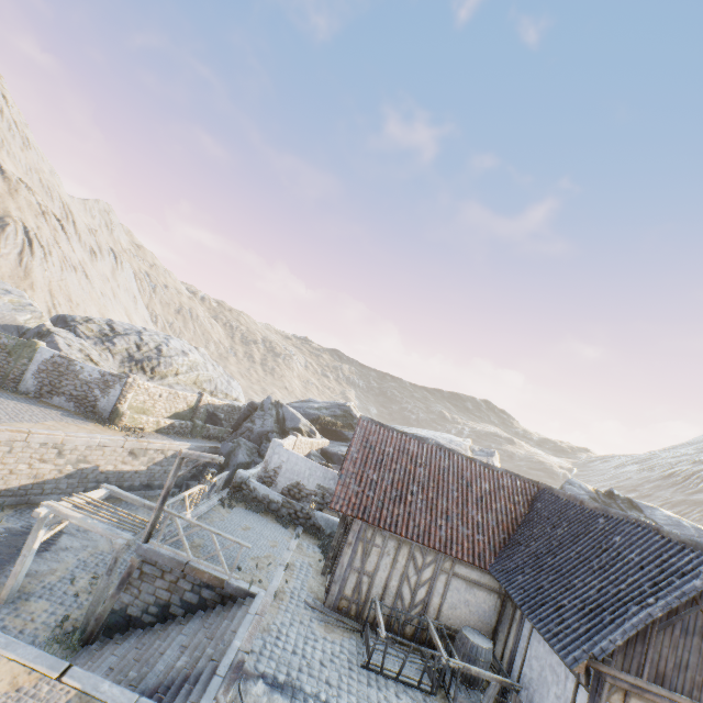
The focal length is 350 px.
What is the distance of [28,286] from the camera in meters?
44.5

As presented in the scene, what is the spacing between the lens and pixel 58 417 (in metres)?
19.6

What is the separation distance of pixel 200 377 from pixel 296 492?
21548 millimetres

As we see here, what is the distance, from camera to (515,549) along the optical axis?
11227 millimetres

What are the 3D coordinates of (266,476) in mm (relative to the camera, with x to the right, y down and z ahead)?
(-4431, 6490, 18297)

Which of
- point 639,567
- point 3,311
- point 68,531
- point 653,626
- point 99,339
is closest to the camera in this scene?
point 653,626

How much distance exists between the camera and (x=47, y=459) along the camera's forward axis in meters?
16.9

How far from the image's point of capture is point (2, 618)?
34.5ft

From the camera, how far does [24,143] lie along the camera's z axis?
68.4 m

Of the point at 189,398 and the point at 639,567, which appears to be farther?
the point at 189,398

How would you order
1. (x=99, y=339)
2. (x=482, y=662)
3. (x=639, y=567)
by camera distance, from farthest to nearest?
(x=99, y=339) > (x=482, y=662) > (x=639, y=567)

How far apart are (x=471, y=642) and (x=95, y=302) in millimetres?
69056

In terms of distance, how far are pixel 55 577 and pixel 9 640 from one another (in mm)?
8297

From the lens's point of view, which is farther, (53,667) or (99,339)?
(99,339)

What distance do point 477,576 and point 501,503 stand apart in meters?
2.91

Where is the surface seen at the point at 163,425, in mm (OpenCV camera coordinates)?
(-13197, 5194, 24625)

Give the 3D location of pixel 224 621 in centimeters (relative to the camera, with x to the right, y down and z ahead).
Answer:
(-343, 728, 949)

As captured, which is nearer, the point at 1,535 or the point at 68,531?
the point at 1,535

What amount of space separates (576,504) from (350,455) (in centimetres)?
777

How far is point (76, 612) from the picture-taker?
11.7 metres

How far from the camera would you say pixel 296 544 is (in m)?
14.8

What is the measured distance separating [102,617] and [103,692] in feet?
18.9

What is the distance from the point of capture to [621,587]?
7.84 metres
